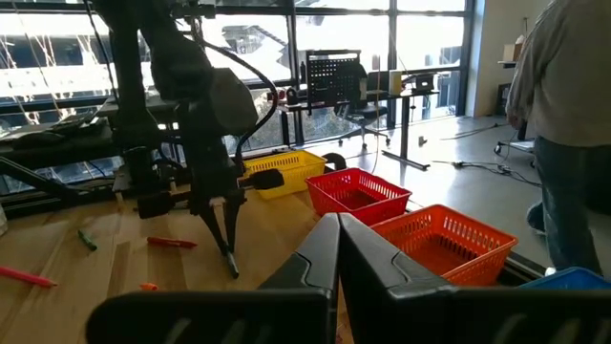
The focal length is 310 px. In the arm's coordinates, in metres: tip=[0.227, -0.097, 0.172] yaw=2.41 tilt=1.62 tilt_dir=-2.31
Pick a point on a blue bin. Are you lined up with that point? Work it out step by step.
Blue bin: pixel (576, 278)
Going straight down, the gripper lands: below the picture
Gap right in the picture: about 0.244 m
Gap up in the picture: about 0.160 m
Picture right, in the arm's axes = (cos(yaw), sin(yaw)) = (cos(2.41), sin(2.41)) = (-0.744, 0.668)
Picture up, in the arm's axes = (-sin(yaw), cos(yaw)) = (-0.668, -0.744)
Move = gap right * picture right + gap up * picture up = 0.244 * (-0.744, 0.668) + 0.160 * (-0.668, -0.744) = (-0.288, 0.044) m
Goal = tip + move = (0.227, -0.097) + (-0.288, 0.044) = (-0.061, -0.053) m
Distance to move = sqrt((-0.288)^2 + 0.044^2) = 0.291 m
Lined up (within 0.02 m)? 0.291 >= 0.02, so no
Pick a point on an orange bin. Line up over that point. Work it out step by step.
Orange bin: pixel (459, 247)
Going straight down, the gripper lands: below the picture
Gap right in the picture: about 0.168 m
Gap up in the picture: about 0.244 m
Picture right, in the arm's axes = (cos(yaw), sin(yaw)) = (cos(2.41), sin(2.41)) = (-0.744, 0.668)
Picture up, in the arm's axes = (-sin(yaw), cos(yaw)) = (-0.668, -0.744)
Move = gap right * picture right + gap up * picture up = 0.168 * (-0.744, 0.668) + 0.244 * (-0.668, -0.744) = (-0.288, -0.069) m
Goal = tip + move = (0.227, -0.097) + (-0.288, -0.069) = (-0.061, -0.166) m
Distance to move = sqrt((-0.288)^2 + (-0.069)^2) = 0.296 m
Lined up to begin with (within 0.02 m)? 0.296 >= 0.02, so no
